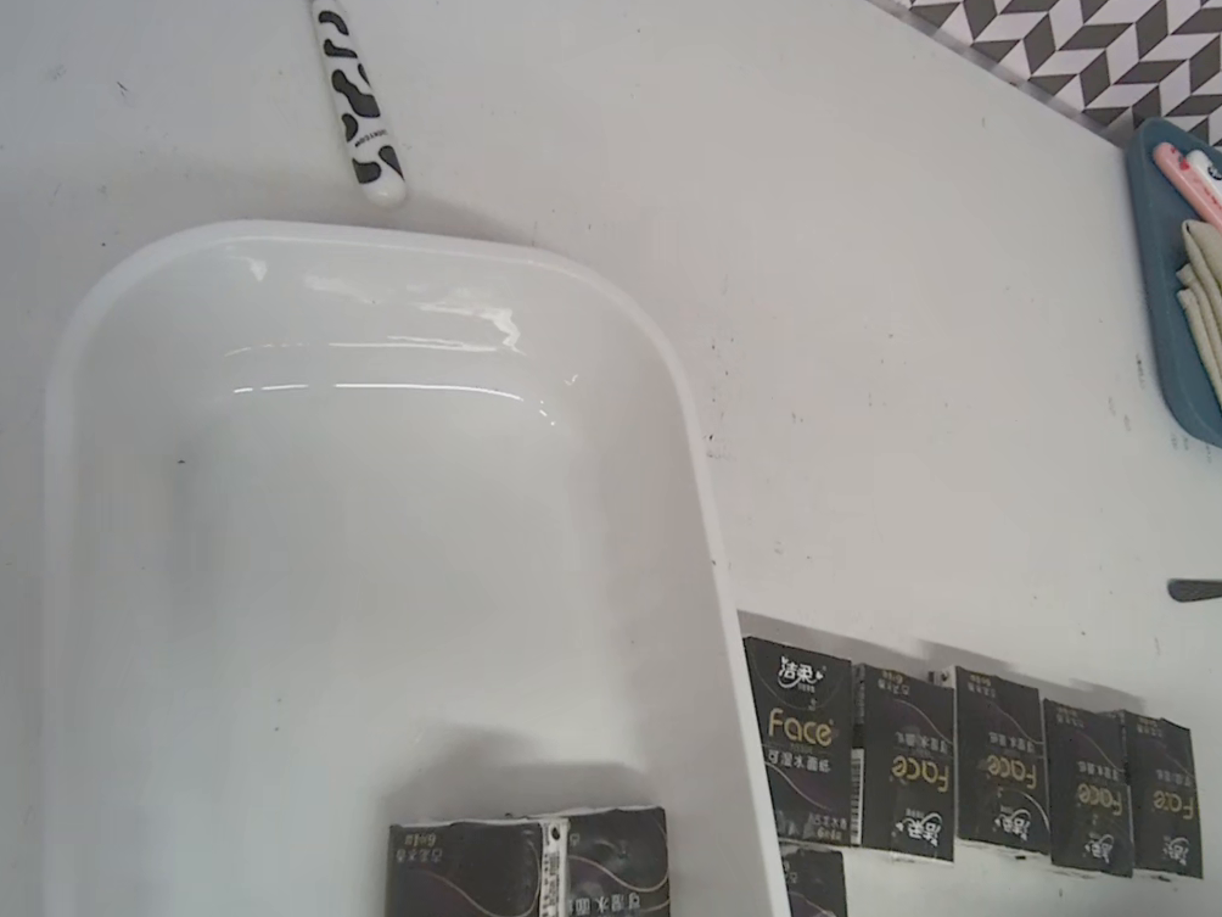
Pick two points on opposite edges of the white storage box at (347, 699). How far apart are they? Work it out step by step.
Actual size ≈ 17.4 cm
Endpoints: (45, 699), (747, 699)
Apparent size = 747 - 45 = 702 px
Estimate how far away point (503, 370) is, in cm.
29.3
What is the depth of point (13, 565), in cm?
22.6
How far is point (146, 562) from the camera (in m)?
0.24
